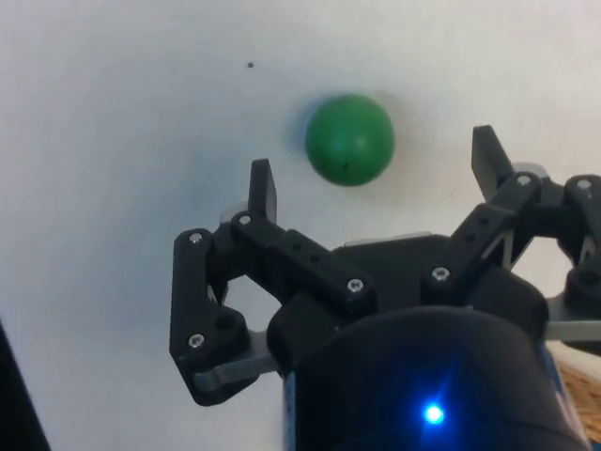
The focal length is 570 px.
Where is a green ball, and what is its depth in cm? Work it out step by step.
Position in the image: (349, 140)
Edge pixels: (349, 95), (349, 185)
Size in pixels = 185 - 95 = 90 px
Physical size ≈ 4.2 cm
Depth = focal length * physical size / size in pixels = 570 * 4.2 / 90 = 26.6 cm
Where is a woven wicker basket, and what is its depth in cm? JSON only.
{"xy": [585, 389], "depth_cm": 39.7}
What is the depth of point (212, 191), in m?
0.33
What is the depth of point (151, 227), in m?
0.34
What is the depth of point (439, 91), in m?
0.29
